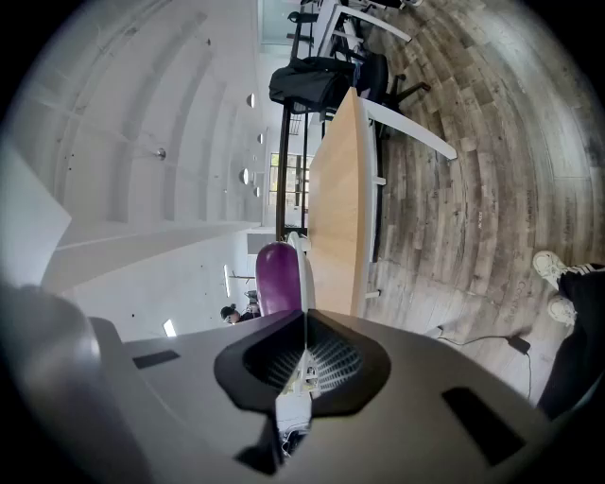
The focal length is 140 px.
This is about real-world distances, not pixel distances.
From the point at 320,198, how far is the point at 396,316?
3.697 ft

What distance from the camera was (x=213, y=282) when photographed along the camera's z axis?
14.872 ft

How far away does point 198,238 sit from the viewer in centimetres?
174.1

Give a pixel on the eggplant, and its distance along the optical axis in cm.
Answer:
(277, 279), 11.1 cm

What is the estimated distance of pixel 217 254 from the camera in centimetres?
487.8

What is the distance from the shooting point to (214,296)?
14.835 ft

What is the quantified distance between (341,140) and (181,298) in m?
4.367

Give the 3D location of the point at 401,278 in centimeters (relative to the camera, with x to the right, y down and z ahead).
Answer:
(77.0, 30.4, 100.3)

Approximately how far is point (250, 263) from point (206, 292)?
6.290 ft

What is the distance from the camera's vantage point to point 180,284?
9.100 ft

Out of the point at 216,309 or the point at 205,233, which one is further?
the point at 216,309

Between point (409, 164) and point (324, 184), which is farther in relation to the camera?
point (409, 164)

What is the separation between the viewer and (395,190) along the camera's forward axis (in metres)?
1.065

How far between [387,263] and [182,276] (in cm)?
428.3

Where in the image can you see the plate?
(305,269)

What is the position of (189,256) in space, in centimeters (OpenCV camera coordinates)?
(-316.4, 43.9, 326.4)

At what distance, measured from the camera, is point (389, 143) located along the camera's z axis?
1049 mm

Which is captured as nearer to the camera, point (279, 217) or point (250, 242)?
point (279, 217)

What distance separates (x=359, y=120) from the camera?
357 mm

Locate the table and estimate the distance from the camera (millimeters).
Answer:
[339, 208], 515 millimeters
